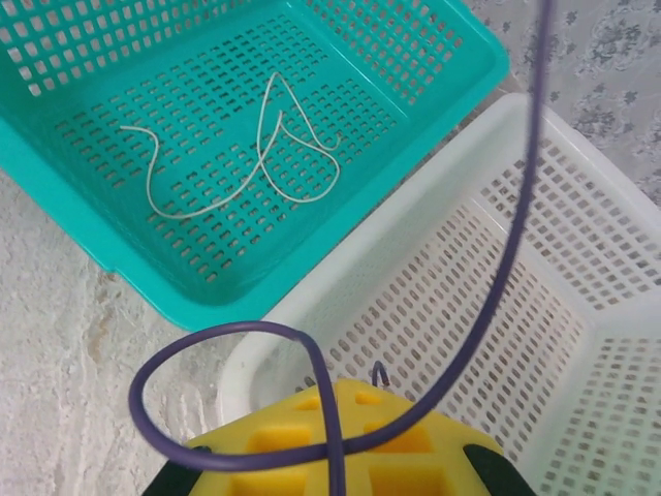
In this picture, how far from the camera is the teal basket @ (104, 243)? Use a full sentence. The teal basket @ (104, 243) has a depth from the camera of 182 mm.
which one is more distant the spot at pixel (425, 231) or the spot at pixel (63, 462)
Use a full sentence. Of the pair the spot at pixel (425, 231) and the spot at pixel (63, 462), the one farther out is the spot at pixel (425, 231).
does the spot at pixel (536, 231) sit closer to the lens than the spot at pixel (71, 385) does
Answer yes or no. No.
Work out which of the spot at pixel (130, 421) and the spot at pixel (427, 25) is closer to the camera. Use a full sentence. Of the spot at pixel (130, 421) and the spot at pixel (427, 25), the camera is closer to the spot at pixel (130, 421).
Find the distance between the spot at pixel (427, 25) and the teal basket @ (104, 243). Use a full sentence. The direct distance between the spot at pixel (427, 25) and the teal basket @ (104, 243) works out to 330 mm.
